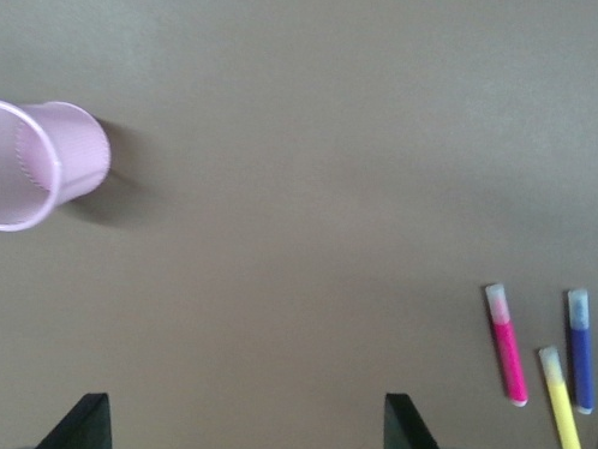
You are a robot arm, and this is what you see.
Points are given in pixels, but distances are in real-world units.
Determine the distance from pixel (362, 271) to pixel (29, 229). No need to be exact.
The distance is about 12 inches.

Give me the range from the camera to pixel (268, 10). No need to be exact.
I'd estimate 15 inches.

What is the Euclidean distance between pixel (268, 10) and pixel (468, 143)? No need to be exact.
Looks like 8 inches.

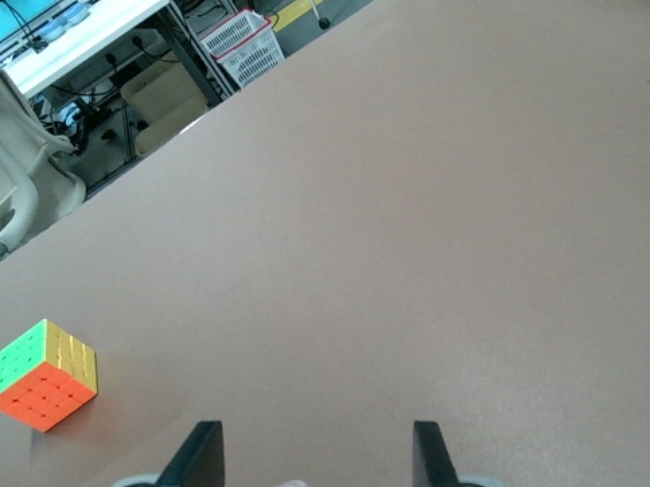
Determine the distance from pixel (92, 302) to pixel (295, 244). No need to be exact.
The distance is about 10 inches.

Give me the range from the camera to pixel (92, 302). No need to be exact.
I'd estimate 23 inches.

What is the Euclidean distance between pixel (346, 373) and pixel (211, 402)? No need to be exact.
Looks like 4 inches.

